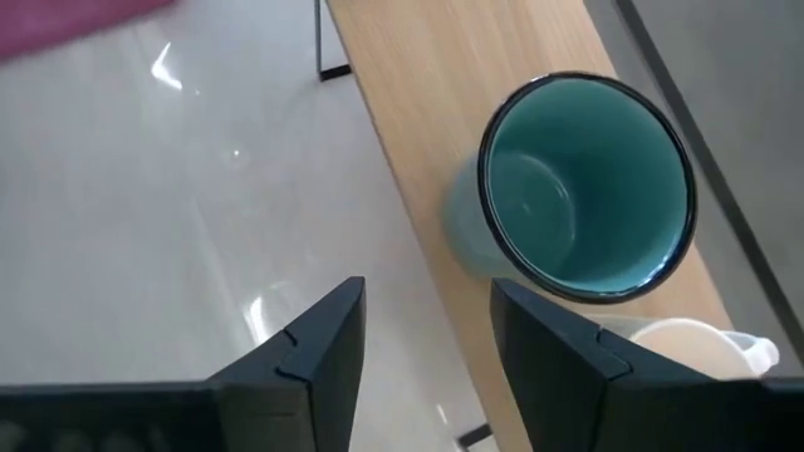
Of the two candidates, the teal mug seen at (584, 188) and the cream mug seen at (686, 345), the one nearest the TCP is the cream mug.
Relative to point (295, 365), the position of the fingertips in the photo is higher.
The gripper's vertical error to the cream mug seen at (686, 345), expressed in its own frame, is 7.0 cm down.
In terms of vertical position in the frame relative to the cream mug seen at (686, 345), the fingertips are further up.
